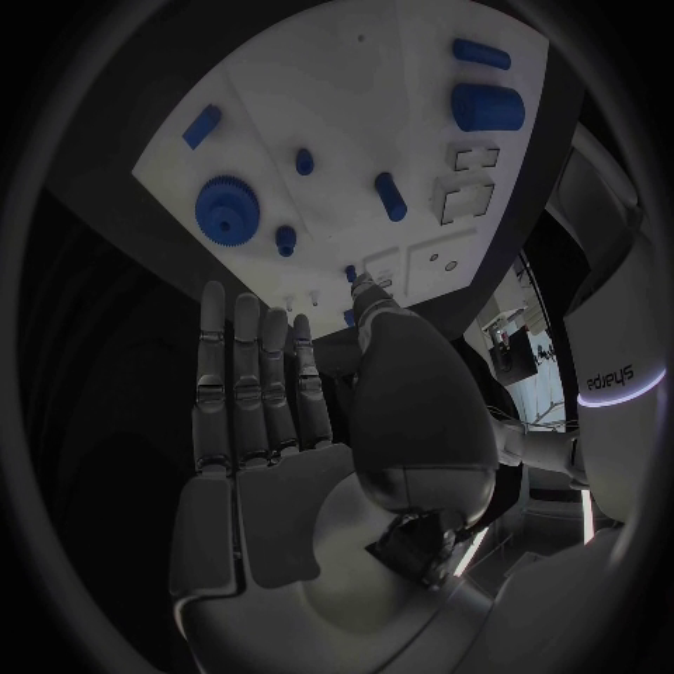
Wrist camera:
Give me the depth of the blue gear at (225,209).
around 13.1 centimetres
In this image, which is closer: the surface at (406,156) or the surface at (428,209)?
the surface at (406,156)
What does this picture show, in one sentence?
Your robotic hand is held open beside a white surface with a blue gear and other blue parts on it.
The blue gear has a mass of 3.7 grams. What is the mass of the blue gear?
3.7 grams
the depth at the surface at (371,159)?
around 12.7 centimetres
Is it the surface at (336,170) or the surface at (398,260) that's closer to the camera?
the surface at (336,170)
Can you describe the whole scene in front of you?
You are looking past your grey, human-like hand at a white board that holds a blue gear, several blue cylindrical pieces and some white fittings. Part of a light-coloured robot body with a glowing ring is visible on the right. The surroundings are mostly dark, with some equipment and bright strips in the background.
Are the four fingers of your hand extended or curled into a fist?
Extended
